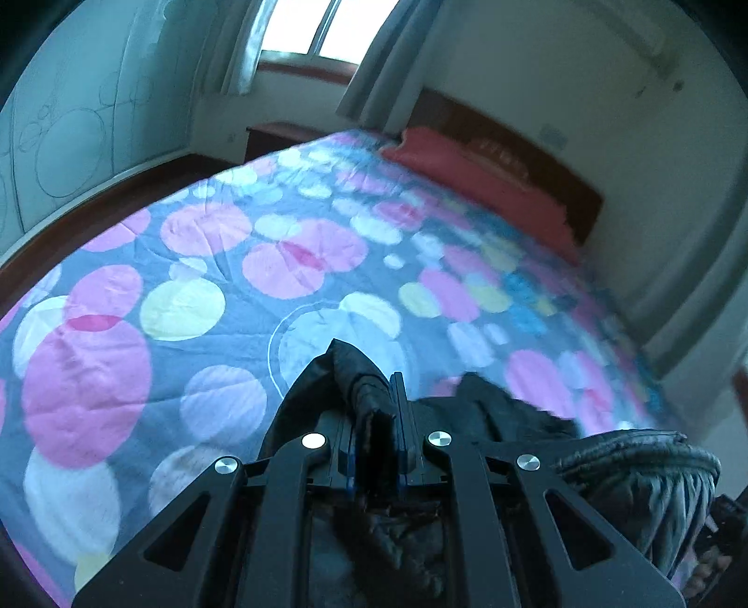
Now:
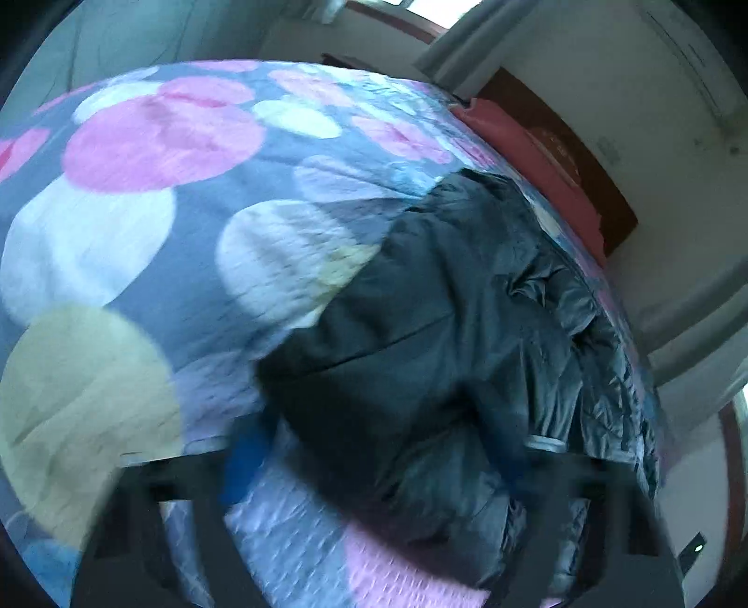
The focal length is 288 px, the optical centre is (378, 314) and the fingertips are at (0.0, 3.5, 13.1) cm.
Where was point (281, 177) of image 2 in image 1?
[172, 420]
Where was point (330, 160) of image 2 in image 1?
[211, 371]
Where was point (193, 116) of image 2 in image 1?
[94, 357]
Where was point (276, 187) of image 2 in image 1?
[171, 436]
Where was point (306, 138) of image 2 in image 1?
[186, 347]
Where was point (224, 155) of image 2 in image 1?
[125, 411]
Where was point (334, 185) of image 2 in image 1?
[217, 407]
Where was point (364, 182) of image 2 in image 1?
[247, 382]
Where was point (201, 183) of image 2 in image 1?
[120, 450]
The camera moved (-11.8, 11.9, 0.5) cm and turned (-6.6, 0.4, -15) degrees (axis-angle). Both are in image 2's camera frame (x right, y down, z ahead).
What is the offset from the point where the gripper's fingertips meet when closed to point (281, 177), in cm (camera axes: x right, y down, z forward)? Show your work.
In image 1: (172, 420)
Lens distortion: too large to triangulate
Estimated depth ≈ 18.4 cm
Right of the camera ≈ -7.0 cm
Down from the camera ≈ -10.0 cm
Offset = (right, down, depth) - fingertips = (-7.0, -10.0, 18.4) - (0.0, 3.5, 13.1) = (-7.0, -13.5, 5.3) cm
Between the fingers? no
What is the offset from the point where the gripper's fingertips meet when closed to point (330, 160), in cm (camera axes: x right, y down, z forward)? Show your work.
In image 1: (211, 371)
Lens distortion: too large to triangulate
Estimated depth ≈ 23.0 cm
Right of the camera ≈ -4.3 cm
Down from the camera ≈ -13.9 cm
Offset = (right, down, depth) - fingertips = (-4.3, -13.9, 23.0) - (0.0, 3.5, 13.1) = (-4.3, -17.4, 9.9) cm
Between the fingers? no
